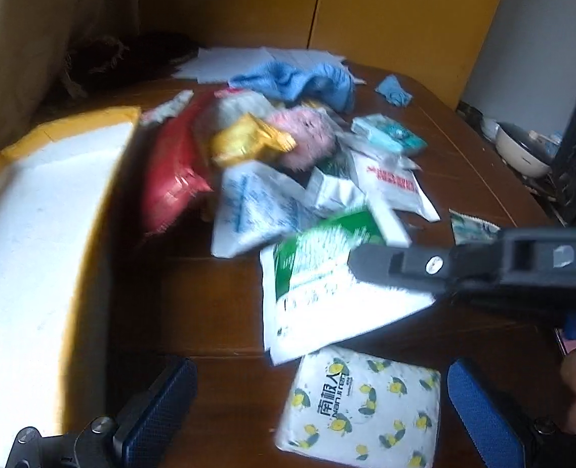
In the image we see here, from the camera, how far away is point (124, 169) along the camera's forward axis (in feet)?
0.62

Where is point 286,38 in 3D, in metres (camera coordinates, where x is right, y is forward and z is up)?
(-0.016, 0.621, 0.455)

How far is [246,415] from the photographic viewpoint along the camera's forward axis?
0.13 meters

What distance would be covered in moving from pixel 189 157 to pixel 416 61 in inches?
28.69

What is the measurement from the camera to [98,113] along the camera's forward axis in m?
0.24

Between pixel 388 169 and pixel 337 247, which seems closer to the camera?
pixel 337 247

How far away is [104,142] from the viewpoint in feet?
0.86

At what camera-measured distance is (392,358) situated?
0.541 ft

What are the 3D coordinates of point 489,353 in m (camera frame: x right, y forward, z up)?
(0.138, 0.171, -0.080)

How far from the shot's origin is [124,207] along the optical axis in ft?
0.65

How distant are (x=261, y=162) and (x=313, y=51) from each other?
0.56 metres

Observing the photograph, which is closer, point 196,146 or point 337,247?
point 337,247

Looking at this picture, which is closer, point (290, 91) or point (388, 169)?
point (388, 169)

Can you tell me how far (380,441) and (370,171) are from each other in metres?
0.21

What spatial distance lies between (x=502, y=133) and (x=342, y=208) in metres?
1.17

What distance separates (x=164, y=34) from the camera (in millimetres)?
553

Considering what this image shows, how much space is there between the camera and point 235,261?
7.96 inches

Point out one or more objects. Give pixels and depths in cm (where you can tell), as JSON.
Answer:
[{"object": "white foam box", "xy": [14, 274]}, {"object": "worktop", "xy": [206, 284], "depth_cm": 18.7}, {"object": "lemon-print tissue pack", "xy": [363, 411], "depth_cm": 12.1}, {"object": "green-and-white packet", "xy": [328, 284], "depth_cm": 14.6}]
